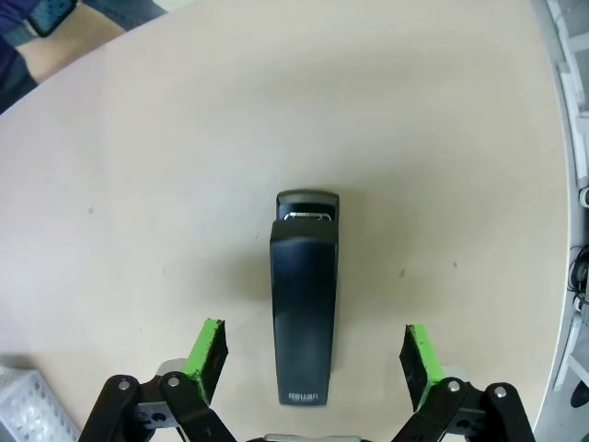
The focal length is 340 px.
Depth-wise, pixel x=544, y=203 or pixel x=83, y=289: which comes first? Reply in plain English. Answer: Going with pixel x=544, y=203.
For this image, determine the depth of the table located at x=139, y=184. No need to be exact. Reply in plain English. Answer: Looks like 19cm.
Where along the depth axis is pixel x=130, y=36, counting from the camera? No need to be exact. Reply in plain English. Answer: 16cm or so.
